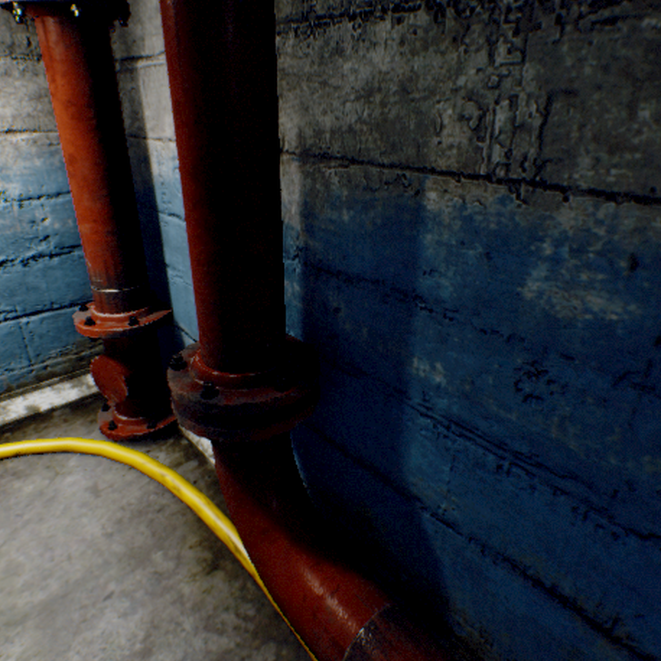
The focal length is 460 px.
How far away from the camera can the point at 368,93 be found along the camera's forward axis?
3.73ft

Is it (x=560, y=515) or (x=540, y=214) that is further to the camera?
(x=560, y=515)

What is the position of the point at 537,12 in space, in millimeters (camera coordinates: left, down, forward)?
(-375, -576, 805)

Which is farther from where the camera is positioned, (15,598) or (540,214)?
(15,598)

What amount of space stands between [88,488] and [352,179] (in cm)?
204

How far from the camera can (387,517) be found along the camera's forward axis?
5.25 feet

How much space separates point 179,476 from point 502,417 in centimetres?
174

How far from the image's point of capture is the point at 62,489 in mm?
2331

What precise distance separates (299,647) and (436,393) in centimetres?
110

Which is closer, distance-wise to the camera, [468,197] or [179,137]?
[468,197]

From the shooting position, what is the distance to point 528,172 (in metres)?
0.90

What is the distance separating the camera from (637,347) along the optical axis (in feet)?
2.79

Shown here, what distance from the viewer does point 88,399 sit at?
9.94ft

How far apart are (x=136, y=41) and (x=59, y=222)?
1.17 metres

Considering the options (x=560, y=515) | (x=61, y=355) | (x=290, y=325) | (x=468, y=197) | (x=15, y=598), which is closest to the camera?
(x=468, y=197)

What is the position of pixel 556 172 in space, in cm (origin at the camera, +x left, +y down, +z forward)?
(-43, -30, 86)

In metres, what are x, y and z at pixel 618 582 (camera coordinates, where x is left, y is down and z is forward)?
(-0.63, 0.55, 1.02)

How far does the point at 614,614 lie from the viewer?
106cm

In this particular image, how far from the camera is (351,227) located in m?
1.32

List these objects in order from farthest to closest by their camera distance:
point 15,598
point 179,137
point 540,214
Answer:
point 15,598 → point 179,137 → point 540,214

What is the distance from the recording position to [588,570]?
107 centimetres

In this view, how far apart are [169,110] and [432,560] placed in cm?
199

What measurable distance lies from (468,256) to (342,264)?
0.44 meters
